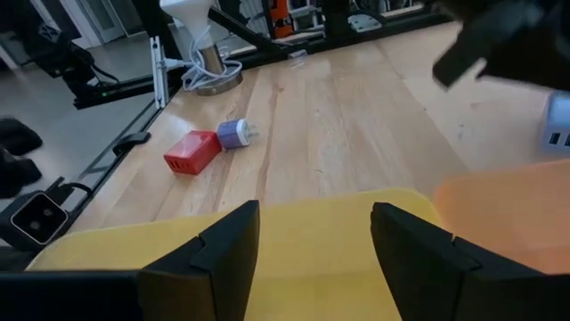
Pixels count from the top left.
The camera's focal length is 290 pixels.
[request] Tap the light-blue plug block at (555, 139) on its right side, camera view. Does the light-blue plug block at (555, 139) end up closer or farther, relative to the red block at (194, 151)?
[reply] Closer
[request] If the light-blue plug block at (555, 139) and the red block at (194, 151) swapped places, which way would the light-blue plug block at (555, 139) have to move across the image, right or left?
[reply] Left
